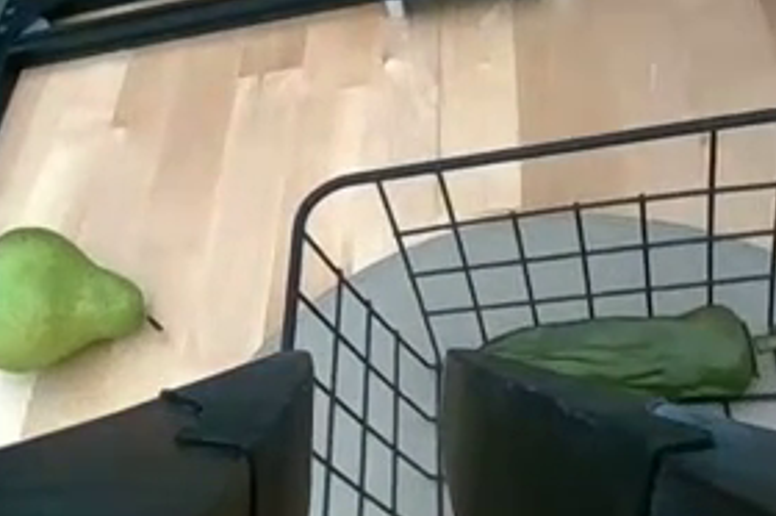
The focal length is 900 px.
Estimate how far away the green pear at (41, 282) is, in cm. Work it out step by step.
Physical span ≈ 7.9 cm
Edges: (19, 227), (70, 353)
Span in pixels = √((70 - 19)² + (353 - 227)²) = 136 px
Depth = focal length · physical span / span in pixels = 900 · 7.9 / 136 = 52.3 cm
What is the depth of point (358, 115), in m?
0.59
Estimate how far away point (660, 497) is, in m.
0.06
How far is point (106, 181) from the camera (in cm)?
64.3
